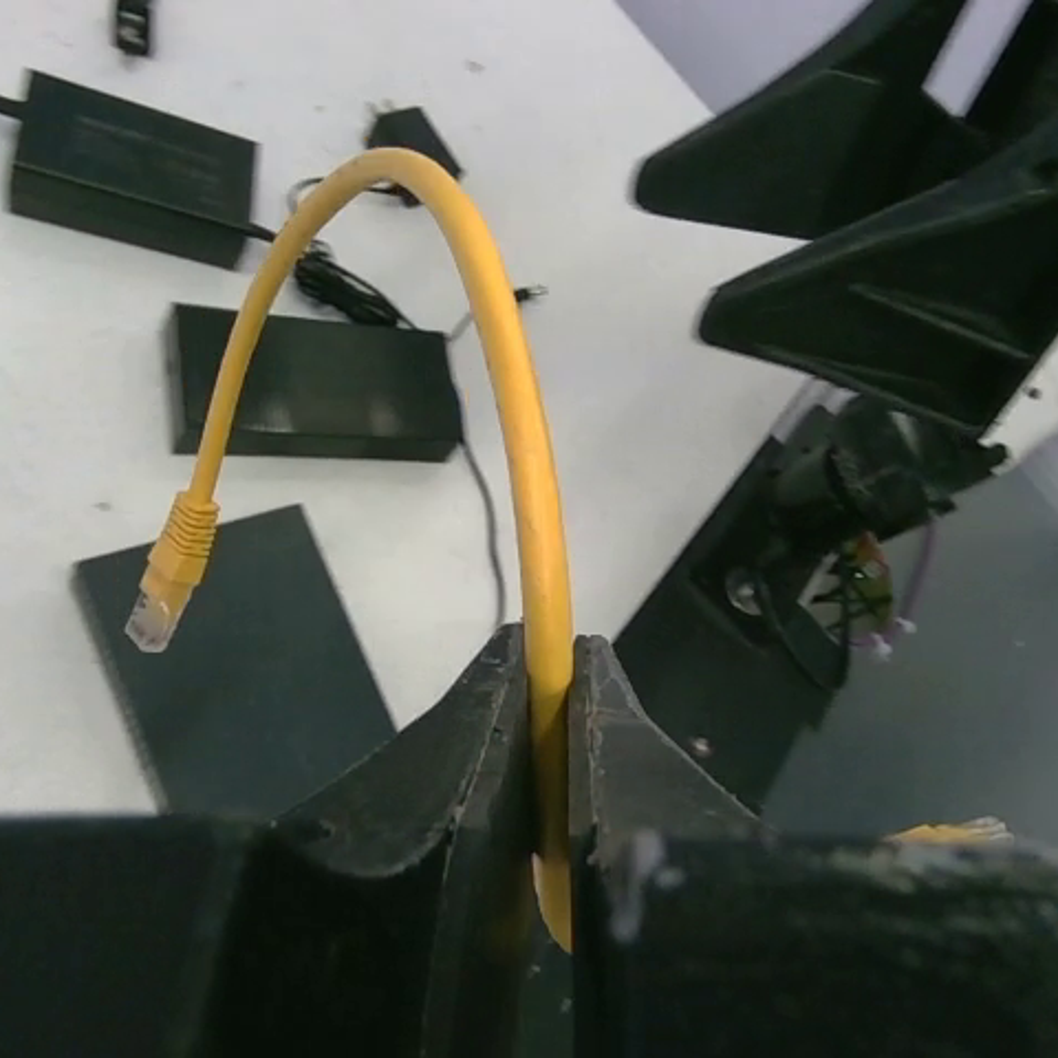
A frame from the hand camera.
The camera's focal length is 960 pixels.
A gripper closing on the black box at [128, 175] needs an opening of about 6.4 centimetres.
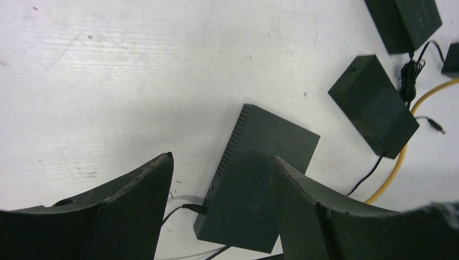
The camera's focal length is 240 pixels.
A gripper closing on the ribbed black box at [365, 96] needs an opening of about 6.8 centimetres.
